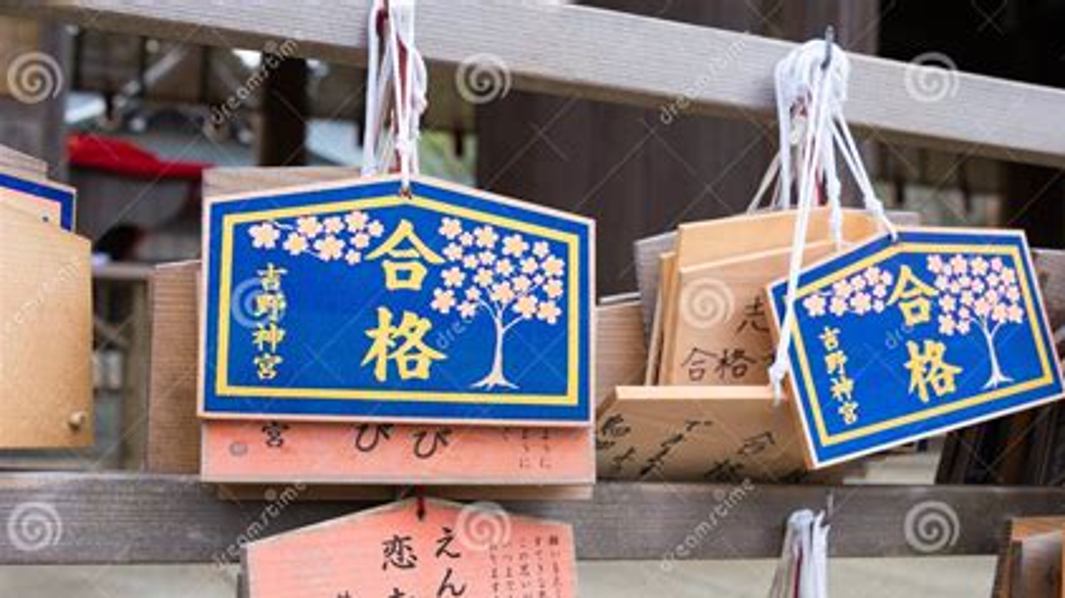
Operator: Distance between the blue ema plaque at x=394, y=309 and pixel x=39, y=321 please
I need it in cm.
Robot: about 13.3 cm
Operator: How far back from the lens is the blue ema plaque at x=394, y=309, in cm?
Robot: about 71.3 cm
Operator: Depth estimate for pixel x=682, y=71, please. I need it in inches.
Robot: about 31.9 in
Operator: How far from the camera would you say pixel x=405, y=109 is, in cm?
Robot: about 74.1 cm
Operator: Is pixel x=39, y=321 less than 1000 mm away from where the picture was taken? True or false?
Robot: true
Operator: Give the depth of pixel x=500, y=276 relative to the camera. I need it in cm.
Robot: about 73.3 cm
